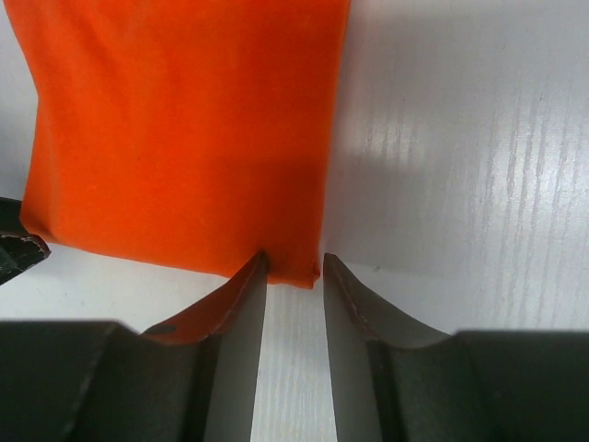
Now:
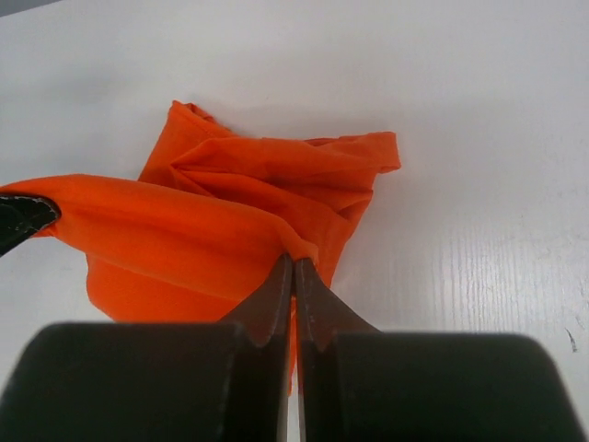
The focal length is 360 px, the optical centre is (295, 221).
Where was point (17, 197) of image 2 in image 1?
moved
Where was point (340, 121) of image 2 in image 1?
out of view
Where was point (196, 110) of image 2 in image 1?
out of view
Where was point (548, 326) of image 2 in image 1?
out of view
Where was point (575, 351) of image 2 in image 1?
out of view
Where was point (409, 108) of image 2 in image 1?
out of view
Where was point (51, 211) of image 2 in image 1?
moved
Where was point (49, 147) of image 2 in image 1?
out of view
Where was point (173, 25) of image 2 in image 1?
out of view
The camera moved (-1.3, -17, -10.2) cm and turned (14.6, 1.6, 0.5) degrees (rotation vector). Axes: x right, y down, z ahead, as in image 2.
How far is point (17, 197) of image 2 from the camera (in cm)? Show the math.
Match in image 1: it moved, so can't triangulate
Estimated depth ≈ 18.6 cm
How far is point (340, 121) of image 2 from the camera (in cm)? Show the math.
Match in image 1: out of view, so can't triangulate
Estimated depth ≈ 28.4 cm
